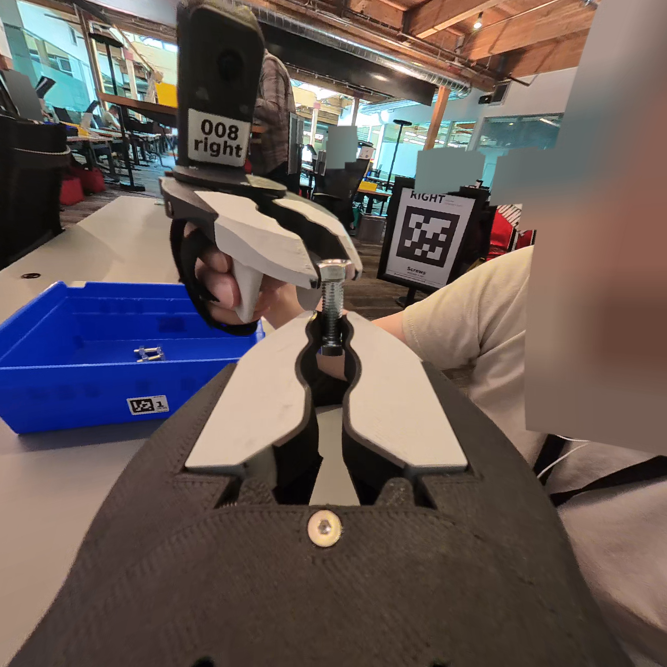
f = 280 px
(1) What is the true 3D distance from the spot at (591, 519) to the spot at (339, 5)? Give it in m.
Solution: 6.850
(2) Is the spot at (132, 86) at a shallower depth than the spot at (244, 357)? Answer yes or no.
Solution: no
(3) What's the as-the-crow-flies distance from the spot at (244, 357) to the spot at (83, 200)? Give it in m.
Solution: 5.213
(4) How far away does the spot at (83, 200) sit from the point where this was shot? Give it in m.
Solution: 3.727
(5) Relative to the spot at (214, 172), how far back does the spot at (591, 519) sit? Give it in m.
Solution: 0.081
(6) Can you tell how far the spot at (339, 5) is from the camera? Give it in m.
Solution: 4.464
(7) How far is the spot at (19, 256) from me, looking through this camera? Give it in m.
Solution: 0.895
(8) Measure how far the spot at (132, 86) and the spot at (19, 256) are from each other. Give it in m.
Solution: 5.917
